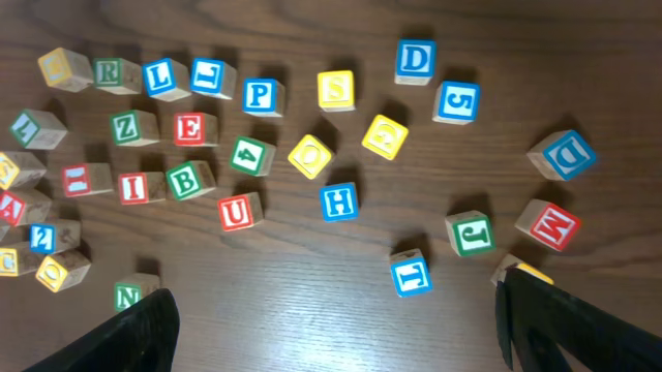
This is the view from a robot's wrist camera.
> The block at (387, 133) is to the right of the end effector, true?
Yes
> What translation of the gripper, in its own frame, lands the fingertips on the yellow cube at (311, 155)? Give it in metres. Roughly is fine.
Move 0.02 m to the left, 0.03 m down and 0.21 m forward.
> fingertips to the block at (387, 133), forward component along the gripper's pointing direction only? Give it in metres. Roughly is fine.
About 0.21 m, forward only.
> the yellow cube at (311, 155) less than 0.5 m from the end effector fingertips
Yes
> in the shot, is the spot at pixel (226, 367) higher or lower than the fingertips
The spot at pixel (226, 367) is lower in the shot.
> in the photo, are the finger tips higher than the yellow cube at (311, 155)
No.
